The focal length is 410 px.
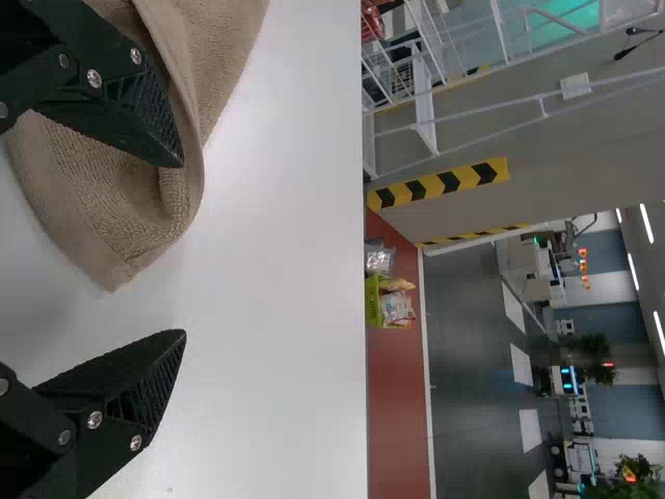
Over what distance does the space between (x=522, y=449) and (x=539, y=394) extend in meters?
2.80

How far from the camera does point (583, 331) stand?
11.74 meters

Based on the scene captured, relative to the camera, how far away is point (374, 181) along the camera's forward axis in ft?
8.04

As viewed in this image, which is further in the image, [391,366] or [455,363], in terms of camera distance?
[455,363]

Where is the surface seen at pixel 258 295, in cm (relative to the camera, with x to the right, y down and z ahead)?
(-5.8, 3.6, 29.9)

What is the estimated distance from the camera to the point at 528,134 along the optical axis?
203.8 cm

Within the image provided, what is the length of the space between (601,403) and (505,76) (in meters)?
12.68

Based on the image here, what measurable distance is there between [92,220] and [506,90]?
2.40 m

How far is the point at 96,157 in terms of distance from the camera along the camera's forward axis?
202 millimetres

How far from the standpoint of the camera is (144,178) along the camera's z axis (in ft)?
0.73

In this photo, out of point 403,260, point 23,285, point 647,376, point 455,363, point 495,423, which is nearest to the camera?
point 23,285

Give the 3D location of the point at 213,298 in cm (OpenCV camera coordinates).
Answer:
(-7.9, 3.3, 26.3)

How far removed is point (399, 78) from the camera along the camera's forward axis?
248.6cm

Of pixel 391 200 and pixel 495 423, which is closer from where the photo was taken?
pixel 391 200

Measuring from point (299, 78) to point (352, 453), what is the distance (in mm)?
359

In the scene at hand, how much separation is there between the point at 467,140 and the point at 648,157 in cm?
84.5

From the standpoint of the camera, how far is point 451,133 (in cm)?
230.4

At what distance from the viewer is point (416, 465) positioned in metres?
2.42

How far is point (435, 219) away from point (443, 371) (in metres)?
1.28

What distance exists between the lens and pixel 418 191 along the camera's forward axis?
231.3 centimetres

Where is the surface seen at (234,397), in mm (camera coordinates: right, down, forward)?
(-66, 97, 262)

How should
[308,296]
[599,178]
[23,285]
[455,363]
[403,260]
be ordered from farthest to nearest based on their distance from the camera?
[455,363] > [403,260] > [599,178] > [308,296] > [23,285]
